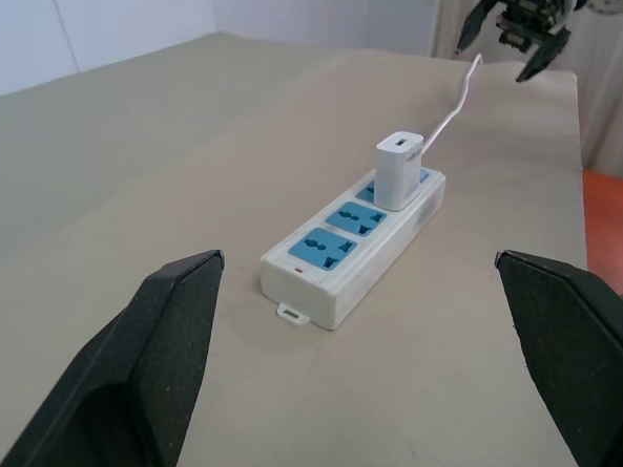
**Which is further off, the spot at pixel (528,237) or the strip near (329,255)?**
the spot at pixel (528,237)

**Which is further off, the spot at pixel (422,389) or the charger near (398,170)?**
the charger near (398,170)

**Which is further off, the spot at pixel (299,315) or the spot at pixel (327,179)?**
the spot at pixel (327,179)

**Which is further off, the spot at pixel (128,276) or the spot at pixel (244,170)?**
the spot at pixel (244,170)

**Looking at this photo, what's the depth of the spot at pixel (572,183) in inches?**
14.9 inches

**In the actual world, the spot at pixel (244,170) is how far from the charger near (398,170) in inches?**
7.0 inches

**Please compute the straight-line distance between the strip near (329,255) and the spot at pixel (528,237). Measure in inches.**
6.6 inches

